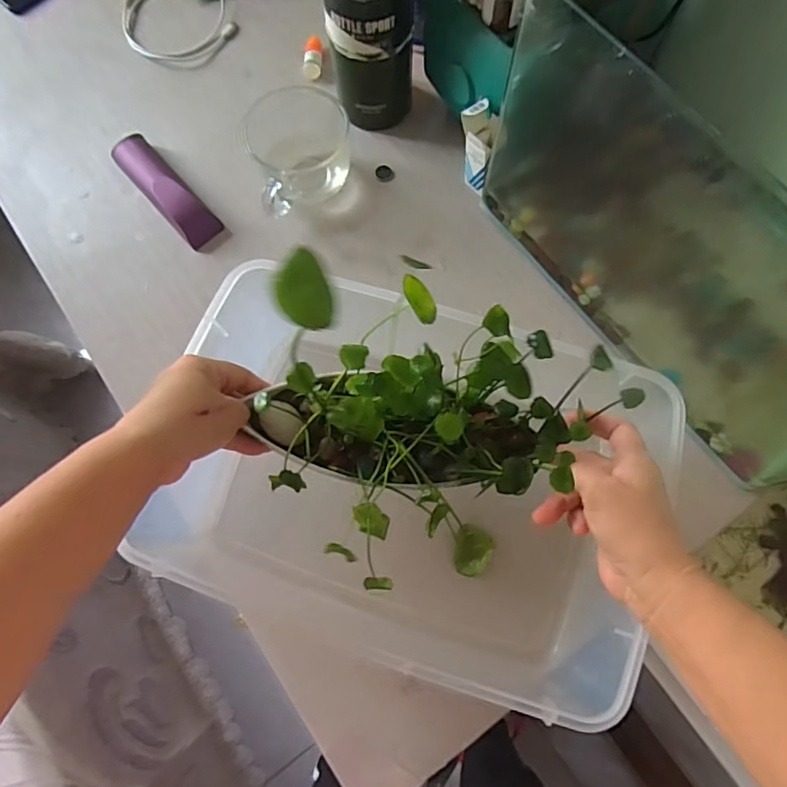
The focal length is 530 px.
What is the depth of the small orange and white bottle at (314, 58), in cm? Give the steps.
Edge pixels: (314, 35), (311, 81)
Actual span ≈ 5.6 cm
Apparent span = √((314 - 311)² + (81 - 35)²) = 46 px
Depth = focal length · actual span / apparent span = 530 · 5.6 / 46 = 64.5 cm
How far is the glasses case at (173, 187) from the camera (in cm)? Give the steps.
Edge pixels: (120, 140), (213, 242)
Actual span ≈ 15.2 cm
Apparent span = √((213 - 120)² + (242 - 140)²) = 138 px
Depth = focal length · actual span / apparent span = 530 · 15.2 / 138 = 58.4 cm
